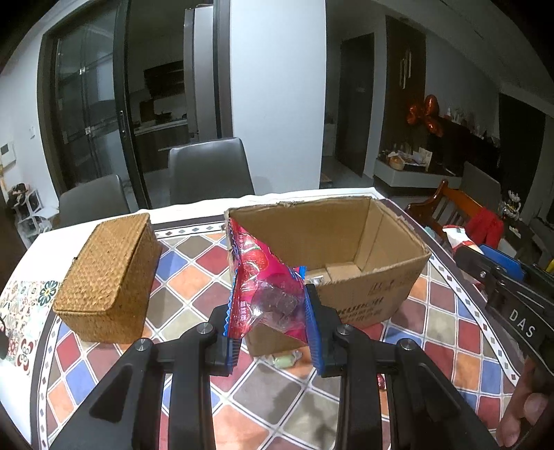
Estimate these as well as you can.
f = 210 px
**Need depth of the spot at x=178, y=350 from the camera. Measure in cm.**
The spot at x=178, y=350 sits about 6.1 centimetres away.

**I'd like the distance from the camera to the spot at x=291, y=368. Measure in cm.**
24.7 centimetres from the camera.

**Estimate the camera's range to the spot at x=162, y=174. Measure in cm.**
Close to 290.8 centimetres.

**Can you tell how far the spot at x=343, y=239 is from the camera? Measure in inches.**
The depth is 14.0 inches.

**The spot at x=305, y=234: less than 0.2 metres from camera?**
nope

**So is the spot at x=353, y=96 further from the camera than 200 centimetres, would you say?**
yep

